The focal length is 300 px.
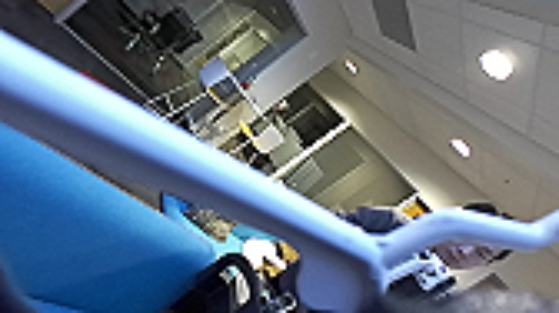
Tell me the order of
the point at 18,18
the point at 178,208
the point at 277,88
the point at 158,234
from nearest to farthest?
1. the point at 158,234
2. the point at 178,208
3. the point at 18,18
4. the point at 277,88

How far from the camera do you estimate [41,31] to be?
256.1cm

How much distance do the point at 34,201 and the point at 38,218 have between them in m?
0.045

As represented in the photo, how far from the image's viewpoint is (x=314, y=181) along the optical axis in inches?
180.40

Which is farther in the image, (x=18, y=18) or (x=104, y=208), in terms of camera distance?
(x=18, y=18)

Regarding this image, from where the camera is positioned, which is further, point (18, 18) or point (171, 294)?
point (18, 18)

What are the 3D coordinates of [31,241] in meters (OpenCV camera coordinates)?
(-0.562, 0.176, 0.683)

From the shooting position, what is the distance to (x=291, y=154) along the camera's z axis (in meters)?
4.796

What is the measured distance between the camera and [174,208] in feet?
5.521

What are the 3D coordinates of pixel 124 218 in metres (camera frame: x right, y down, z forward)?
(-0.394, 0.139, 0.778)

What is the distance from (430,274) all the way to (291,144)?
3.970 m

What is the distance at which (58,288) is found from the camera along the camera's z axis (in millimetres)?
774

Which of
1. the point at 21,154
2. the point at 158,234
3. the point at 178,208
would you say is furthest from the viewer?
the point at 178,208

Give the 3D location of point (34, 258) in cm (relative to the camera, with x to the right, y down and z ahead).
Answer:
(-57.4, 22.2, 70.7)

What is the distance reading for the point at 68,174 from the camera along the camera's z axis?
681mm

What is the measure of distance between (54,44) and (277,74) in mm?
2367

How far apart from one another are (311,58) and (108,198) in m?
3.631

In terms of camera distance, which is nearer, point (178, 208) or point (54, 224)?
point (54, 224)

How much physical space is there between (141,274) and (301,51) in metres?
3.534

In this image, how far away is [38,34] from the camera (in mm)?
2492

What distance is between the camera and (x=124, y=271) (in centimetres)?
83.6

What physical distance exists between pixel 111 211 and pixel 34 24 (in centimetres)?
278.2

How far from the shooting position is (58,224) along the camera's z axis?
2.269 feet
